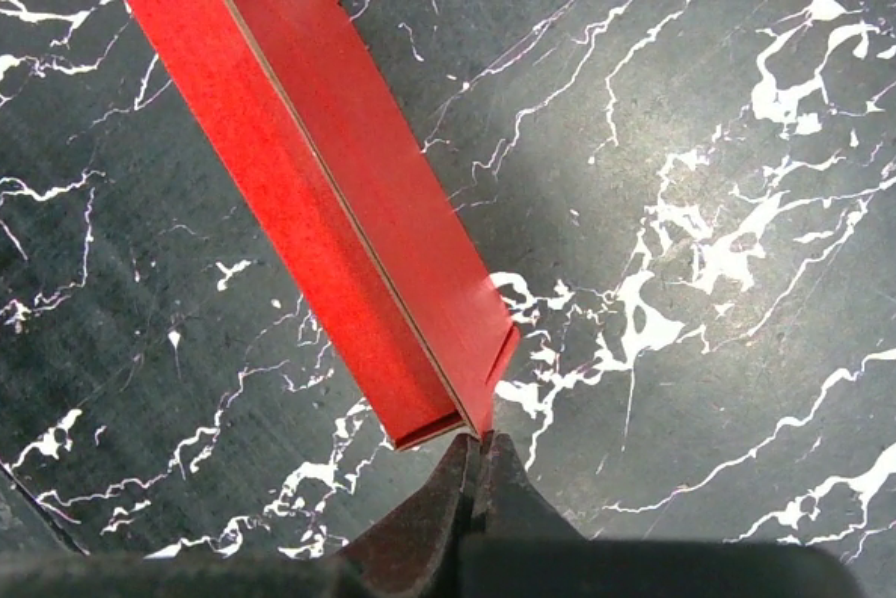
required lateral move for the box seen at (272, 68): left
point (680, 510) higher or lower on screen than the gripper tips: lower
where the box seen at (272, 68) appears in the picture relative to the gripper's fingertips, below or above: above
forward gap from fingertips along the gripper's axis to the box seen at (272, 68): 0.05 m
